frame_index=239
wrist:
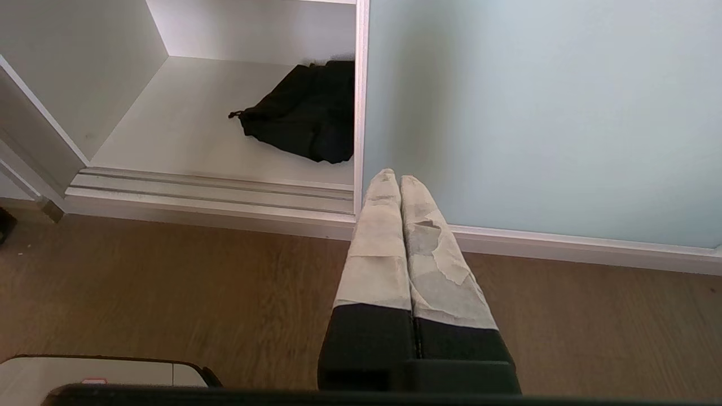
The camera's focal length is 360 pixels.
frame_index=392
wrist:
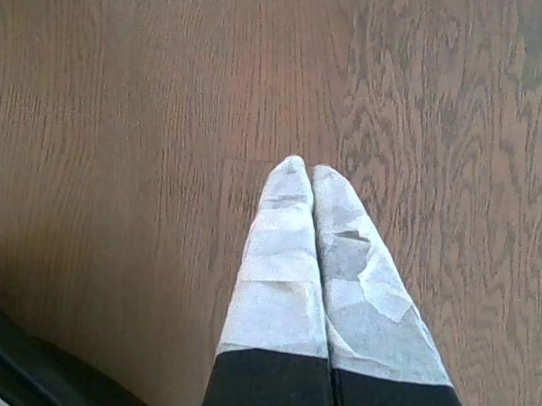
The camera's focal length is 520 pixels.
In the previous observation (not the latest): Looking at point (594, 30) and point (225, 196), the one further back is point (225, 196).
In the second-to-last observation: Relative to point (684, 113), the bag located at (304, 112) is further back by 13.3 inches.
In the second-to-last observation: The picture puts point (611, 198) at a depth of 28.0 inches.
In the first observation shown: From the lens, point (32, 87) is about 28.5 inches away.
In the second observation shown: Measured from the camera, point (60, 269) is 22.2 inches away.
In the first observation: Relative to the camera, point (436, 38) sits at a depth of 18.6 inches.
